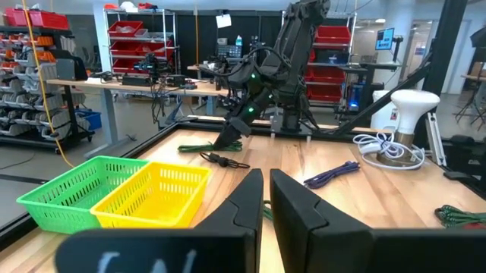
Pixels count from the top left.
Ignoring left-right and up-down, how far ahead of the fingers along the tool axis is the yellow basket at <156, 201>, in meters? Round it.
0.27
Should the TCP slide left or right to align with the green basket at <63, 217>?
left
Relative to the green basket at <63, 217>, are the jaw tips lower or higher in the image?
higher
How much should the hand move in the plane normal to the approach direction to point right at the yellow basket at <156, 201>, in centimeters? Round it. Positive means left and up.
+17, -20
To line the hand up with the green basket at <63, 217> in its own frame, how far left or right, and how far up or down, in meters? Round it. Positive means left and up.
+0.25, -0.15
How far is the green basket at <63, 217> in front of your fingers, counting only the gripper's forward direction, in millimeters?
173
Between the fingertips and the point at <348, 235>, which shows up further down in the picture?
the point at <348, 235>
